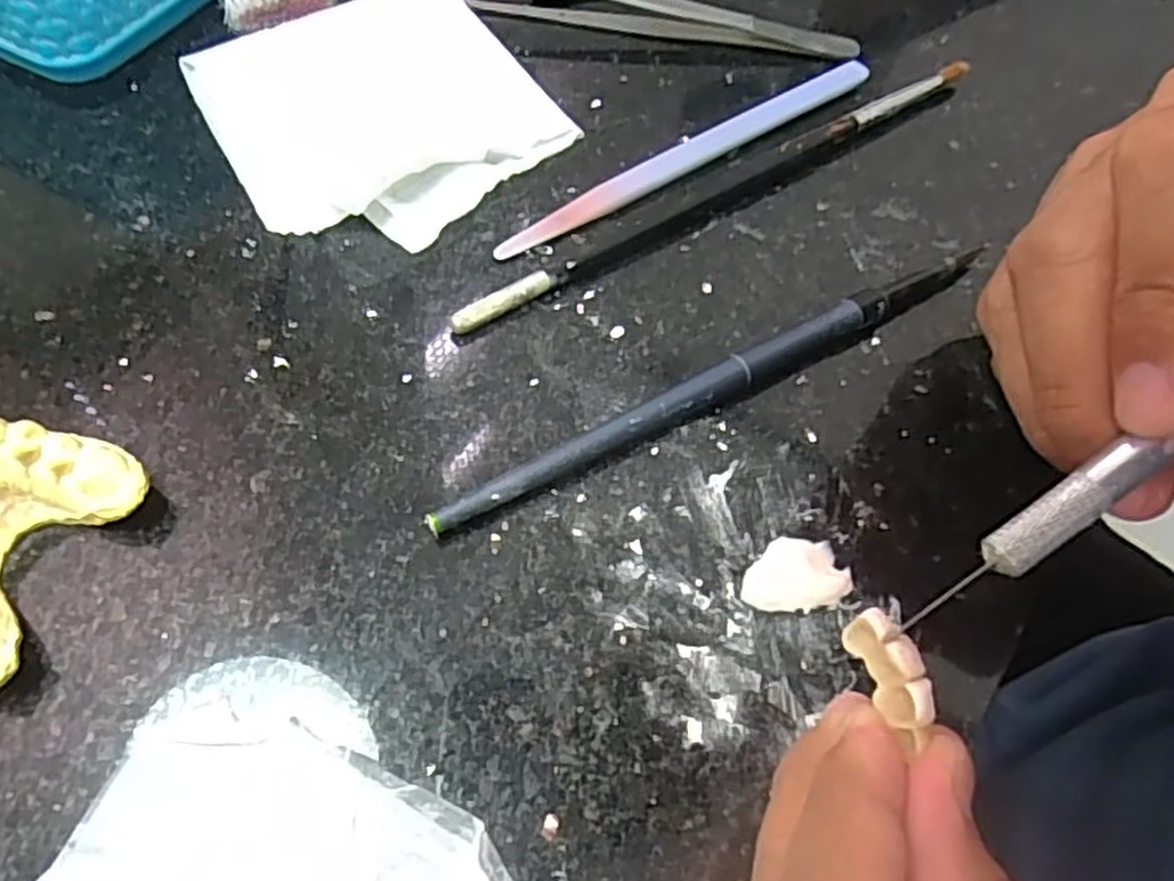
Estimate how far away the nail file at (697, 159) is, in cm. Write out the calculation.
Edge pixels: (493, 257), (864, 65)
Actual size parallel to the image plane: about 12.4 cm
Size in the image = sqrt((864 - 493)^2 + (257 - 65)^2) = 418 px
Focal length: about 790 px
Distance = focal length * actual size / size in the image = 790 * 12.4 / 418 = 23.4 cm
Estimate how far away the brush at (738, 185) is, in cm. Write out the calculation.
Edge pixels: (450, 334), (967, 73)
Actual size parallel to the image plane: about 16.6 cm
Size in the image = sqrt((967 - 450)^2 + (334 - 73)^2) = 579 px
Distance = focal length * actual size / size in the image = 790 * 16.6 / 579 = 22.6 cm
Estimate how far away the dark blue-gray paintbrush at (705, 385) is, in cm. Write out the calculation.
Edge pixels: (432, 531), (977, 259)
Actual size parallel to the image plane: about 15.0 cm
Size in the image = sqrt((977 - 432)^2 + (531 - 259)^2) = 609 px
Distance = focal length * actual size / size in the image = 790 * 15.0 / 609 = 19.5 cm
